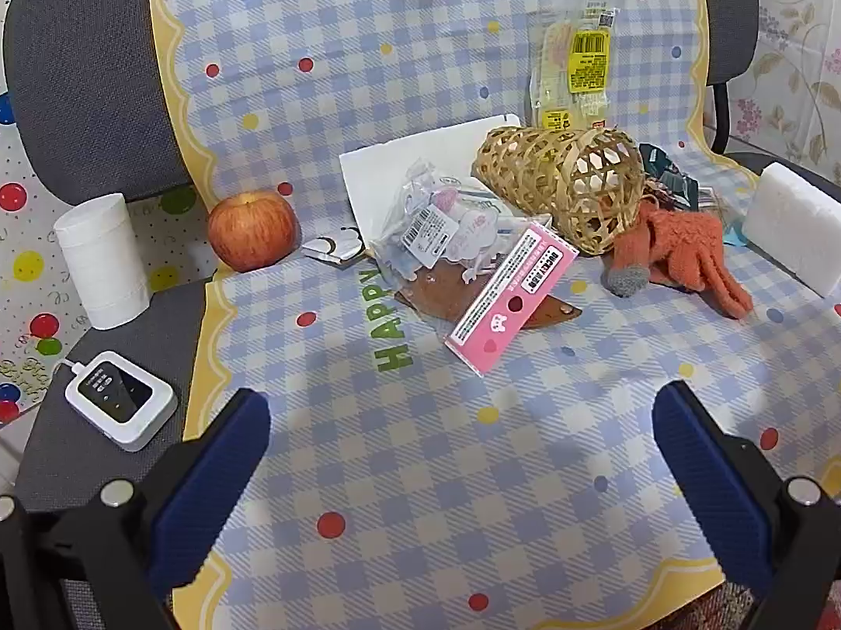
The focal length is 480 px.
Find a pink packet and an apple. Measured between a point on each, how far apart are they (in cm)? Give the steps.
Pink packet: at (532, 268), depth ≈ 27.7 cm
Apple: at (251, 230), depth ≈ 37.9 cm
Offset across the image ≈ 22.1 cm
Depth offset = 37.9 - 27.7 = 10.2 cm
Total distance = √(offset across the image² + depth offset²) = √(22.1² + 10.2²) = 24.3 cm
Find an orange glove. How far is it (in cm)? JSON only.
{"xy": [687, 240], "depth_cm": 31.7}
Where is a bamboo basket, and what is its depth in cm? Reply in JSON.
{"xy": [579, 177], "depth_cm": 32.0}
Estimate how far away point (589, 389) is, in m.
0.257
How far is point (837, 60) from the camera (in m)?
0.465
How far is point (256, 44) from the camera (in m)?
0.351
